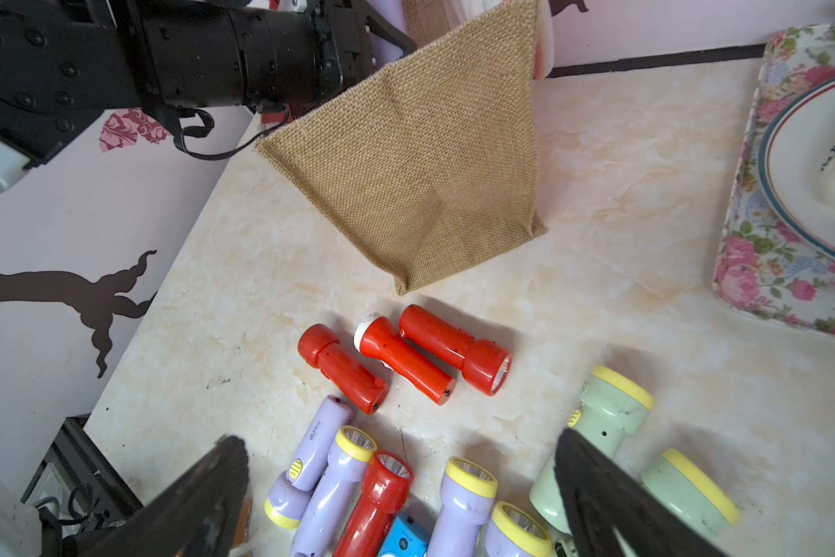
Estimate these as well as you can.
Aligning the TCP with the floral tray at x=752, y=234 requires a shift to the right.
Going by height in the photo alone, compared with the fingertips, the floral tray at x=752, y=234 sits higher.
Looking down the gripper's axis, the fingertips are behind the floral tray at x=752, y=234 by 8.2 inches.
